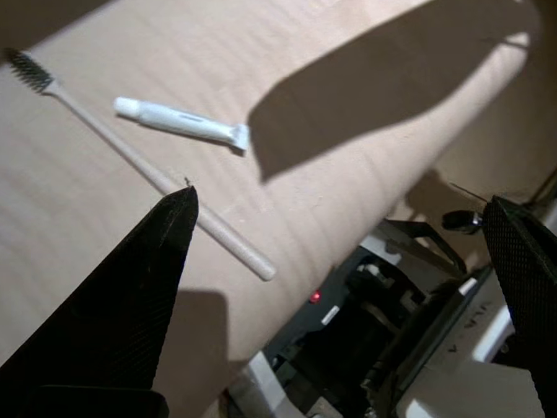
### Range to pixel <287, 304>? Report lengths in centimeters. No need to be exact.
roughly 23 cm

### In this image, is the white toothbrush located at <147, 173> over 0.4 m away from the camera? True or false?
false

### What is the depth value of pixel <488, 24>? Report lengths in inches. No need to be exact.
roughly 12 in

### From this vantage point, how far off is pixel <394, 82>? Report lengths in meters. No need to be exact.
roughly 0.27 m

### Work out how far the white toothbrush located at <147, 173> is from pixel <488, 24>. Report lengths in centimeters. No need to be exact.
roughly 27 cm

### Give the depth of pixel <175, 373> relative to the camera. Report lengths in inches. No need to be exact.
roughly 8 in

